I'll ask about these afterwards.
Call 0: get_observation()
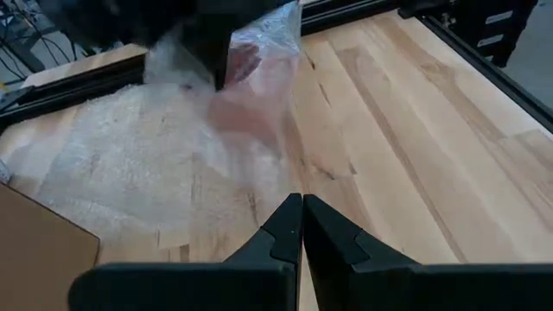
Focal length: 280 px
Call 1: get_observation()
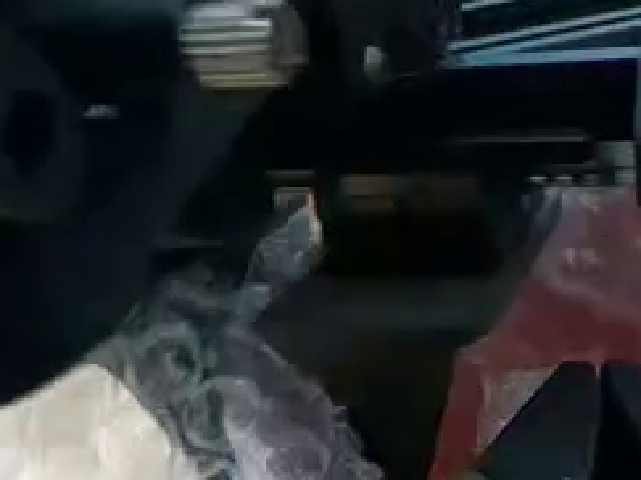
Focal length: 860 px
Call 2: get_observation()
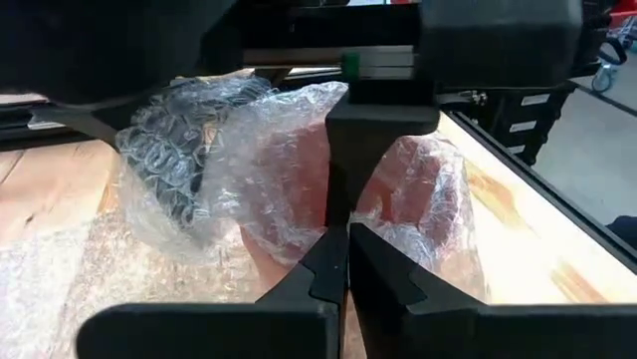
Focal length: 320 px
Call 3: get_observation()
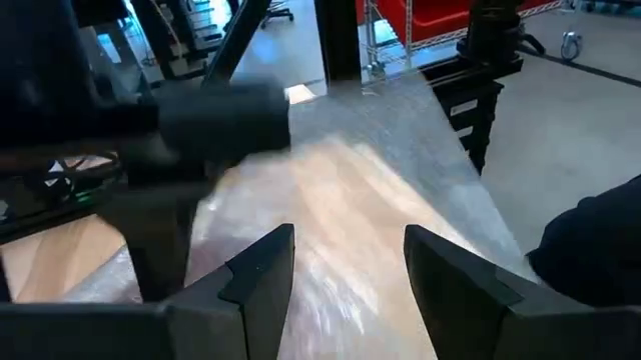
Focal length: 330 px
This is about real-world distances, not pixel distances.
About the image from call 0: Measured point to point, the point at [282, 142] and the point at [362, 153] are 96mm apart.
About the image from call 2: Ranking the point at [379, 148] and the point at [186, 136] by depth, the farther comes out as the point at [186, 136].
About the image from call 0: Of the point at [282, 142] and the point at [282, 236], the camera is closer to the point at [282, 236].
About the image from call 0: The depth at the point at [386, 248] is 65mm.
